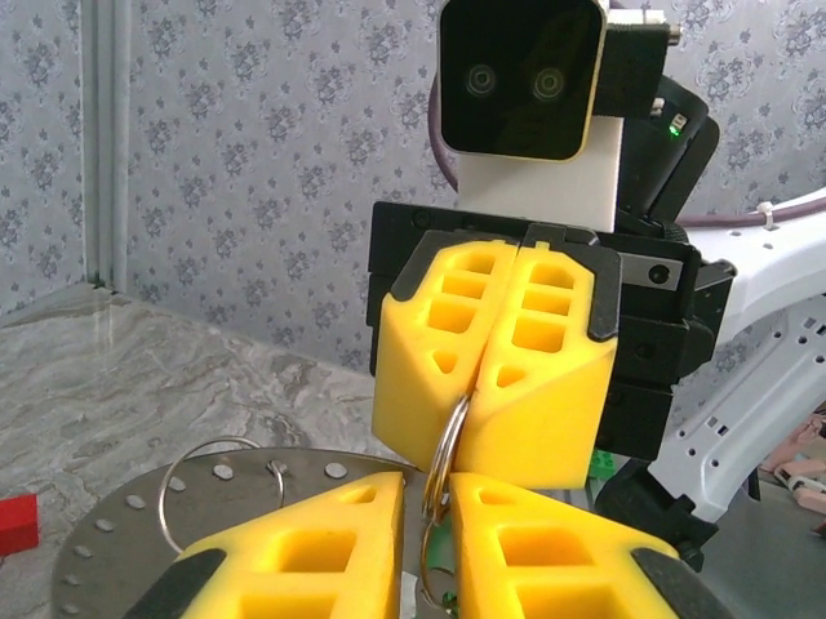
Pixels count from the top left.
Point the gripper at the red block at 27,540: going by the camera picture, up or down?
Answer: To line up on the red block at 27,540, the camera view shows the gripper should go down.
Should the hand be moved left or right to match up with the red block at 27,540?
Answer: Horizontally, the red block at 27,540 is offset from the gripper to the left.
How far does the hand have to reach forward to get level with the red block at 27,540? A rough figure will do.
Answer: Depth-wise, along the approach, the red block at 27,540 lies in front of the fingers by 20 cm.
